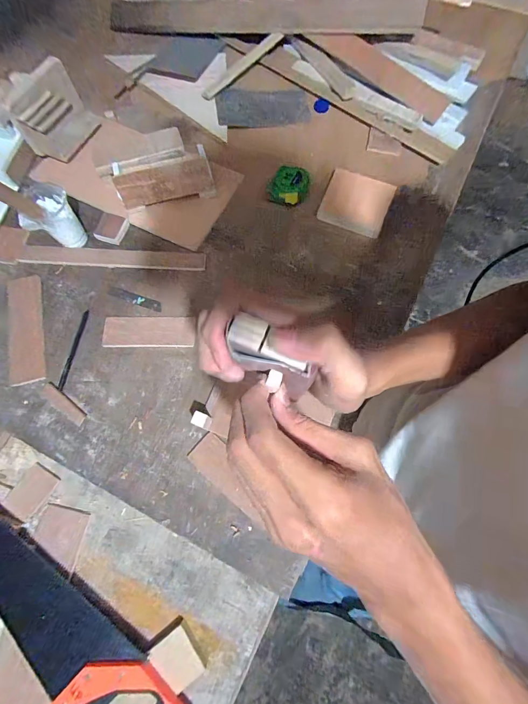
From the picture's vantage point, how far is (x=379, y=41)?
660mm

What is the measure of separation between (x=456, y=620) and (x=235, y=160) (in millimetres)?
718

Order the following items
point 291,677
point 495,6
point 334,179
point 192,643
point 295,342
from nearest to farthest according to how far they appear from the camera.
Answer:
1. point 295,342
2. point 192,643
3. point 334,179
4. point 495,6
5. point 291,677

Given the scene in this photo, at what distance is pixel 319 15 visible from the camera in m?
0.66

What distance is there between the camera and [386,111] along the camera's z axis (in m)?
0.65

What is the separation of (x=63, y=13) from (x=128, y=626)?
1288 mm

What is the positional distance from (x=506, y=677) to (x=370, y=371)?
19.0 cm

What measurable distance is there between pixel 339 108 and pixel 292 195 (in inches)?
10.13

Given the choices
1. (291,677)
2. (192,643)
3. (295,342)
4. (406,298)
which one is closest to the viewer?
(295,342)

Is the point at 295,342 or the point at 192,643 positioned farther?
the point at 192,643

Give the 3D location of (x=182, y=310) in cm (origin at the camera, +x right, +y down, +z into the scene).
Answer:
(-13.4, -6.9, 54.6)

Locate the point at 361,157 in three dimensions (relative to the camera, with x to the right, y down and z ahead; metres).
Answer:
(0.195, -0.388, 0.657)

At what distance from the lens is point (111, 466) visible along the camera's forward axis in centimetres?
47.7

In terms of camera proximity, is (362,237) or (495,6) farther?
(495,6)

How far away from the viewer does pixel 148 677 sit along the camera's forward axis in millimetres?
420

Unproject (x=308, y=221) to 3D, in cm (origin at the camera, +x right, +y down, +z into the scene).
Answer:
(8.1, -23.8, 60.1)

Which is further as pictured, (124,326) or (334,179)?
(334,179)

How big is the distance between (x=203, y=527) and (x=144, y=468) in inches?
4.67

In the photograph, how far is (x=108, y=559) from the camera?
1.593 ft

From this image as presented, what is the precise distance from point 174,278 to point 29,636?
53.7cm

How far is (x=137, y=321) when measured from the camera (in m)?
0.54

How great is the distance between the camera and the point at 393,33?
0.65m

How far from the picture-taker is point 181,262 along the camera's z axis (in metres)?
0.57
